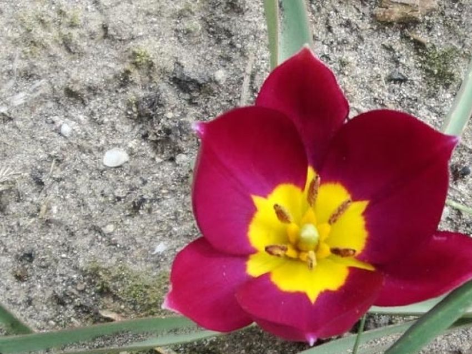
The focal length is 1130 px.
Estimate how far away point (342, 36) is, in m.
0.302
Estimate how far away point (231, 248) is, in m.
0.228
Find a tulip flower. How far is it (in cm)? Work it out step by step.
Position in the image: (316, 213)
Opposite edges: (178, 254), (446, 186)
Size in the image = √((446 - 178)² + (254 - 186)²) = 276 px
Actual size ≈ 5.6 cm
Depth = focal length × actual size / size in the image = 1130 × 5.6 / 276 = 22.9 cm
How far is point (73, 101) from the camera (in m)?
0.291
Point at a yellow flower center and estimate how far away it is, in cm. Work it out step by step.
Position in the image: (307, 236)
Opposite edges: (246, 263), (366, 206)
Size in the image = √((366 - 246)² + (263 - 206)²) = 133 px
Actual size ≈ 2.8 cm
Depth = focal length × actual size / size in the image = 1130 × 2.8 / 133 = 23.8 cm
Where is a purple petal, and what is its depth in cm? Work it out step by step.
Position in the image: (392, 178)
Opposite edges: (378, 110), (407, 253)
Size in the image = √((407 - 378)² + (253 - 110)²) = 146 px
Actual size ≈ 3.0 cm
Depth = focal length × actual size / size in the image = 1130 × 3.0 / 146 = 23.2 cm
